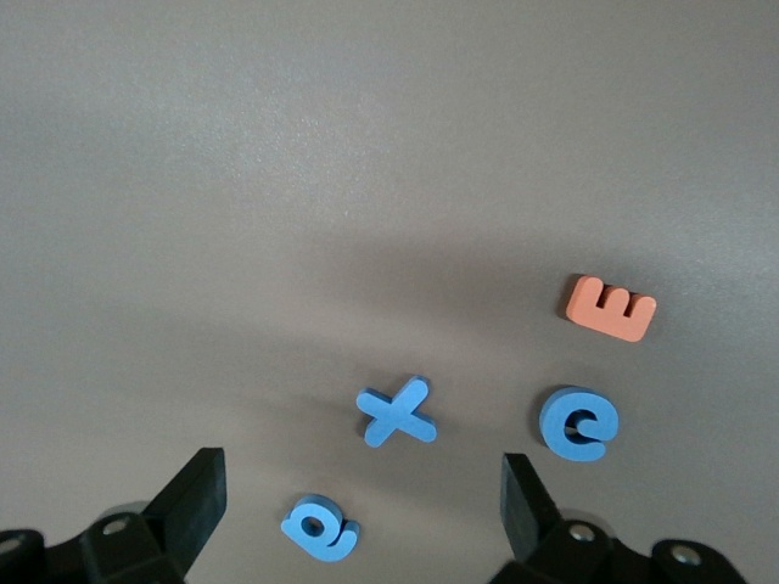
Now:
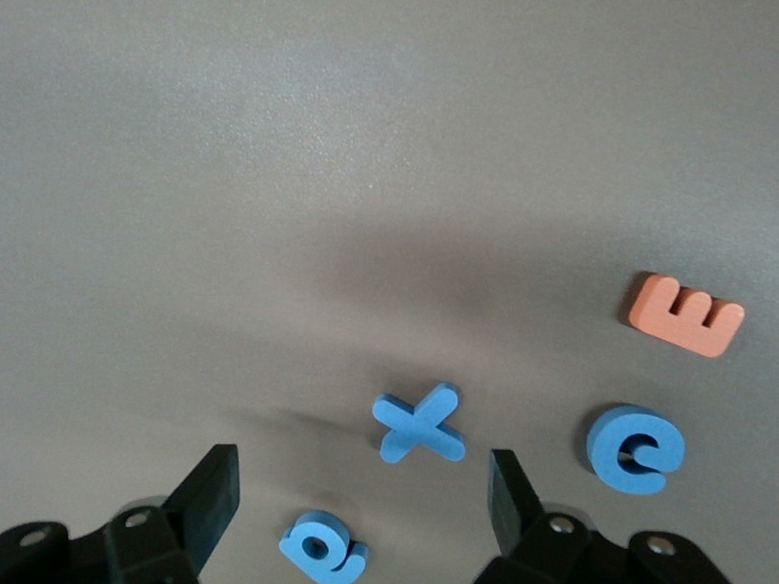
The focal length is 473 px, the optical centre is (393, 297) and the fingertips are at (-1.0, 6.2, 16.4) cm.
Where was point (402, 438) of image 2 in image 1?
[383, 424]
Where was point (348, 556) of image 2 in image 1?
[342, 532]
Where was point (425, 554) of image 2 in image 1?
[408, 527]
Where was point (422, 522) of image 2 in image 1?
[404, 499]
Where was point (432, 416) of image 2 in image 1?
[407, 404]
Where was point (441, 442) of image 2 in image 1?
[415, 426]
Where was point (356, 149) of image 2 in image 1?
[332, 183]
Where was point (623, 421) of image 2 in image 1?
[567, 400]
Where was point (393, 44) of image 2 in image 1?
[359, 97]
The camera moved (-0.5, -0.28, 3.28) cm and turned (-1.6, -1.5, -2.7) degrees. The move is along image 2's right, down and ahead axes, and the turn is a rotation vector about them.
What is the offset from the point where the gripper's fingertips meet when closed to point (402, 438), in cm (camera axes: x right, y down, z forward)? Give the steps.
Same point in image 1: (383, 424)
Lens distortion: small
With the camera's turn undone = (383, 424) rotated by (1.6, 1.5, 2.7) degrees = (390, 410)
Parallax in y = 410 - 438 = -28 px
Pixels from centre = 410 - 297 = 113 px
Depth = (focal length * move down - pixels from centre * move ahead) / parallax = (473 * (-0.28) - 113 * 3.28) / (-28) = (-132.44 - 370.64) / (-28) = -503.08 / (-28) = 18.0 cm
Right of the camera = (x - centre x) * depth / focal length = (402 - 393) * 18.0 / 473 = 0.3 cm
Down from the camera = (y - centre y) * depth / focal length = (438 - 297) * 18.0 / 473 = 5.4 cm
Offset = (right, down, depth) - fingertips = (0.3, 5.4, 18.0) - (-1.0, 6.2, 16.4) = (1.3, -0.8, 1.6) cm
Between the fingers? no
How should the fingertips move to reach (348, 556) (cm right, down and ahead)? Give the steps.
Same point in image 1: (342, 532)
Lens distortion: small
With the camera's turn undone = (342, 532) rotated by (1.6, 1.5, 2.7) degrees = (345, 513)
Parallax in y = 513 - 556 = -43 px
Pixels from centre = 513 - 297 = 216 px
Depth = (focal length * move down - pixels from centre * move ahead) / parallax = (473 * (-0.28) - 216 * 3.28) / (-43) = (-132.44 - 708.48) / (-43) = -840.92 / (-43) = 19.6 cm
Right of the camera = (x - centre x) * depth / focal length = (348 - 393) * 19.6 / 473 = -1.9 cm
Down from the camera = (y - centre y) * depth / focal length = (556 - 297) * 19.6 / 473 = 10.7 cm
Offset = (right, down, depth) - fingertips = (-1.9, 10.7, 19.6) - (-1.0, 6.2, 16.4) = (-0.9, 4.5, 3.2) cm
Between the fingers? no
